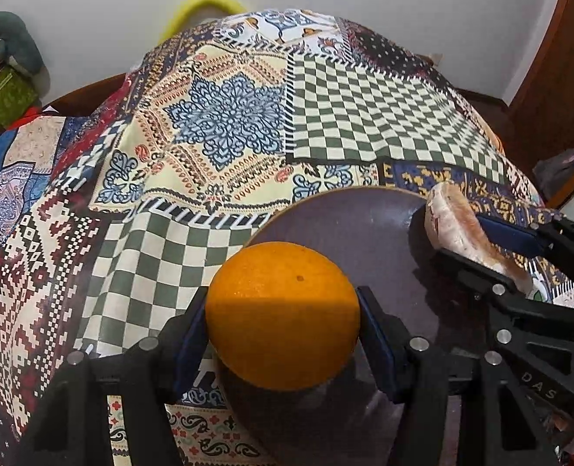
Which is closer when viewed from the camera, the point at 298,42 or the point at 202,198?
the point at 202,198

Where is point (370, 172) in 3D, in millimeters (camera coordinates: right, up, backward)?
(69, 50, -210)

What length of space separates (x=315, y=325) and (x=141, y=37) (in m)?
1.331

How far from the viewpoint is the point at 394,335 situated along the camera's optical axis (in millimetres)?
80

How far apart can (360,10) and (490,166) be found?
1178 mm

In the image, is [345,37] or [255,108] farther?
[345,37]

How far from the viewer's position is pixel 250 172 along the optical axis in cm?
21.1

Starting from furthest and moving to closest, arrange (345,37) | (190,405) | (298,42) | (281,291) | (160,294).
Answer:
(345,37)
(298,42)
(160,294)
(190,405)
(281,291)

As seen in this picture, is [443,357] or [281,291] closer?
[443,357]

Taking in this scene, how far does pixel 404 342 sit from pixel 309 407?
2.88 inches

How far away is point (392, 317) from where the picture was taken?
0.090 m

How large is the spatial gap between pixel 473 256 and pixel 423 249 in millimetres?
44

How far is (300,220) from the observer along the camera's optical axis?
0.172m

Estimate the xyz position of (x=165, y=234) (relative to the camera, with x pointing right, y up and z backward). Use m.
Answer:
(-0.079, -0.002, -0.163)

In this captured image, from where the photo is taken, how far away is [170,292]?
0.491ft

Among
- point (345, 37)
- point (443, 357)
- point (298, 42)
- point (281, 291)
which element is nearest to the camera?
point (443, 357)

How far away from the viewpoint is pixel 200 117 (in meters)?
0.231

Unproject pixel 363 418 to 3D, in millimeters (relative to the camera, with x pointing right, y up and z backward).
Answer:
(41, -99, -113)

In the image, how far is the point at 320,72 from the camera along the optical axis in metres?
0.287

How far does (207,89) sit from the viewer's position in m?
0.252

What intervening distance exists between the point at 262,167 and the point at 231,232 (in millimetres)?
67

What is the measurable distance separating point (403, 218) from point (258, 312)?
13.1cm

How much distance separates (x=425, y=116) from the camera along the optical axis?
26.7 centimetres
